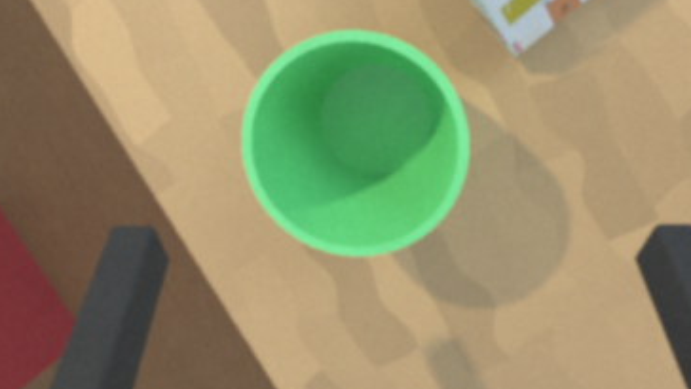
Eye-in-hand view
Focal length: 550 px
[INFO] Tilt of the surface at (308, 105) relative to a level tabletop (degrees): 75
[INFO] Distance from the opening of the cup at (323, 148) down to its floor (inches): 2.2
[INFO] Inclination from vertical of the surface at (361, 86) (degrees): 90
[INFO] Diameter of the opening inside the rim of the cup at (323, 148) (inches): 2.4
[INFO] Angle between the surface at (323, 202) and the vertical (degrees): 8
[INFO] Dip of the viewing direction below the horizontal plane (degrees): 71
